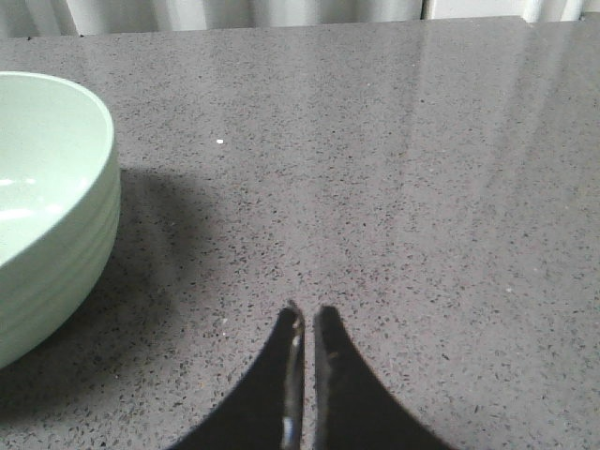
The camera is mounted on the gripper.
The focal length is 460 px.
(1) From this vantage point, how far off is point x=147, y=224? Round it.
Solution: 32 cm.
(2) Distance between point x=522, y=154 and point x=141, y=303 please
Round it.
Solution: 30 cm.
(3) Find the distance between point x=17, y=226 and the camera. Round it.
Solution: 30 cm.
